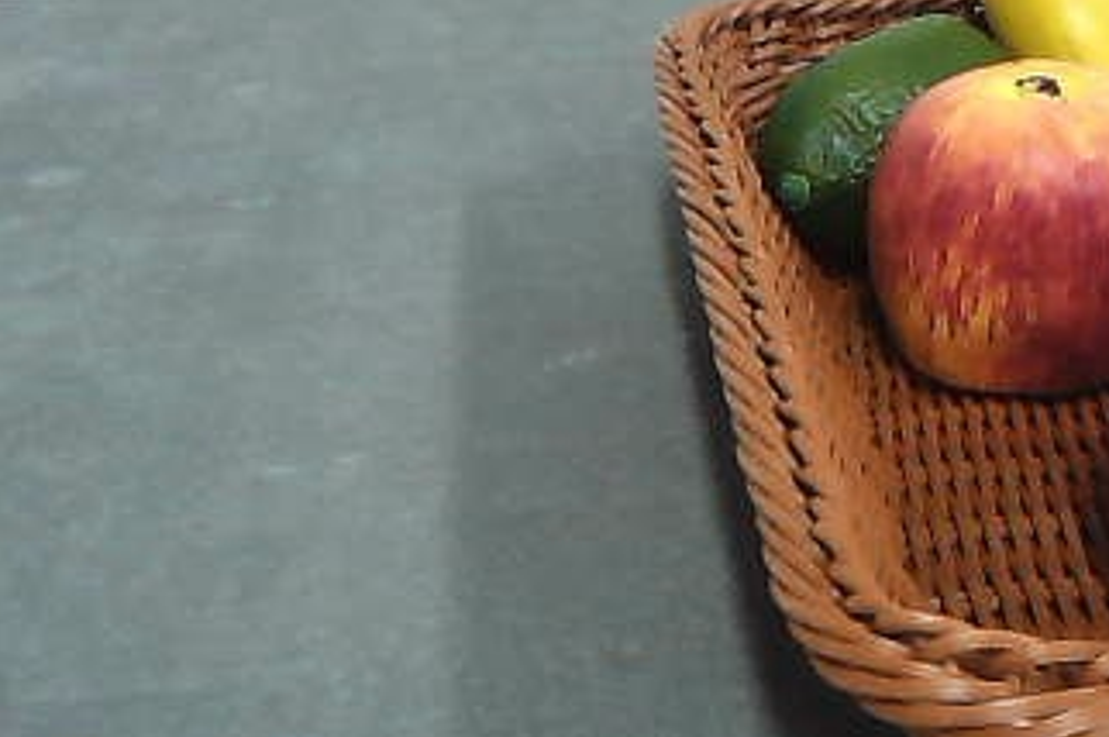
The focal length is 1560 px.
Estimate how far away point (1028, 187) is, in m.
0.32
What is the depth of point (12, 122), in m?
0.56
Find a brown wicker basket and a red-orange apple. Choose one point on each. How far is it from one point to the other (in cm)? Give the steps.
Brown wicker basket: at (931, 549), depth ≈ 31.5 cm
Red-orange apple: at (1031, 173), depth ≈ 31.9 cm
Difference across the image ≈ 7.9 cm
Depth difference = 31.9 - 31.5 = 0.4 cm
Distance = √(difference across the image² + depth difference²) = √(7.9² + 0.4²) = 7.9 cm
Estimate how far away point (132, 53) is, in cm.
61.9
